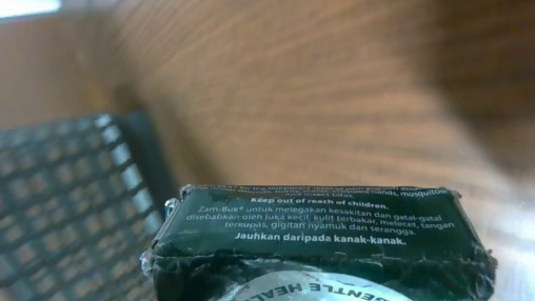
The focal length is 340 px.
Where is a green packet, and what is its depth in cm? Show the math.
Location: (328, 279)
Endpoints: (154, 279), (494, 278)
Size in the image = √((494 − 154)² + (279 − 278)²) = 340 px
True size ≈ 6.3 cm
Depth = focal length × true size / size in the image = 340 × 6.3 / 340 = 6.3 cm
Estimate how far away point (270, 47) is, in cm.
19.0
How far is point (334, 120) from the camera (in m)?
0.175
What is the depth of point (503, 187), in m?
0.120
